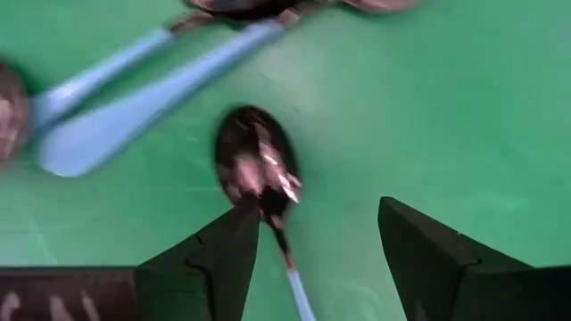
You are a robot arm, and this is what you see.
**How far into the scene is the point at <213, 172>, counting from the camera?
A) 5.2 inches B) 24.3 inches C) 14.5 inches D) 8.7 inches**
A)

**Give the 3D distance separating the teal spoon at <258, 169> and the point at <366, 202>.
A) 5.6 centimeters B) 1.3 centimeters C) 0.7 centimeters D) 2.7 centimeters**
A)

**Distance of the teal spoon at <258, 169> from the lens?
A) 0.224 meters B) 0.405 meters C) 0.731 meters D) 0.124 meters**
D)

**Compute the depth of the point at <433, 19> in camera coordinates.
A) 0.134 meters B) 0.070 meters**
A)

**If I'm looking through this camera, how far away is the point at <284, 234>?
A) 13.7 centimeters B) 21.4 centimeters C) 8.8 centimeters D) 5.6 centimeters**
A)

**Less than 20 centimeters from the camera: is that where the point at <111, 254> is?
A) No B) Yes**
B)

